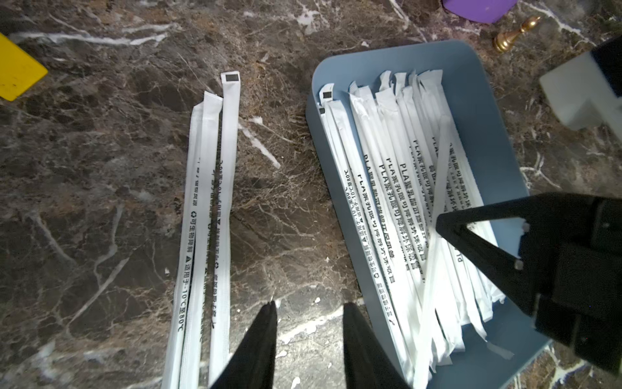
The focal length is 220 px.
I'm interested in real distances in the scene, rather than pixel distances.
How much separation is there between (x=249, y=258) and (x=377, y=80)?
193 mm

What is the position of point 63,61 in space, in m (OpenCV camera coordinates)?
(-0.169, -0.083, 0.151)

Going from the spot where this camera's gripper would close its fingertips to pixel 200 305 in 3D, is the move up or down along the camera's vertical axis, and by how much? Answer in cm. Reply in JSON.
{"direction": "down", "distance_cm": 2.4}

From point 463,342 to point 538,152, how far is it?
0.25 m

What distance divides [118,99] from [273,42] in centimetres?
13.1

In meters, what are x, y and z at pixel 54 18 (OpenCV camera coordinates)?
(-0.177, -0.113, 0.153)

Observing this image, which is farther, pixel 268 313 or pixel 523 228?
pixel 523 228

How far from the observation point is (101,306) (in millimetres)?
139

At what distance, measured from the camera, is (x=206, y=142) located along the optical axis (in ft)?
0.53

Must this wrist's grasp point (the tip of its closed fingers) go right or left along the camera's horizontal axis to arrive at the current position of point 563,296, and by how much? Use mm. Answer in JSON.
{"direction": "right", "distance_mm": 108}

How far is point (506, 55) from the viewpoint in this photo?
0.29 metres

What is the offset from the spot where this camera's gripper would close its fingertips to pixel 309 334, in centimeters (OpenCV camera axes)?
(0.3, 5.6, 7.5)

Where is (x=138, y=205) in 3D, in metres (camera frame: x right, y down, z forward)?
(-0.117, 0.011, 0.152)

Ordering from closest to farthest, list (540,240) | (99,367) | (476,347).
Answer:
(540,240) → (99,367) → (476,347)

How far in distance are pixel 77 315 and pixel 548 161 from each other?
501 mm

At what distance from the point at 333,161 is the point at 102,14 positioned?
0.20 metres

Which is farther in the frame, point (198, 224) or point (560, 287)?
point (198, 224)

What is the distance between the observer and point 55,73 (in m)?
0.15

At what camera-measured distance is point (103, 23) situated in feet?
0.53

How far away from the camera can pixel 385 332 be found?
160 millimetres

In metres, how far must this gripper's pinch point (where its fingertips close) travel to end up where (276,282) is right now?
0.08

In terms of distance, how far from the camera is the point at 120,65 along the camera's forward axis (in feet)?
0.53

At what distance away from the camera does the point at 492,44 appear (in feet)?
0.95

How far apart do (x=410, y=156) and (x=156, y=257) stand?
0.750 ft

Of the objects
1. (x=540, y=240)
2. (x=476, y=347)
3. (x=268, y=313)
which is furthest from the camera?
(x=476, y=347)

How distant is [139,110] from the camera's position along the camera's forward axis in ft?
0.53

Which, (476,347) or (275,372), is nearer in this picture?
(275,372)
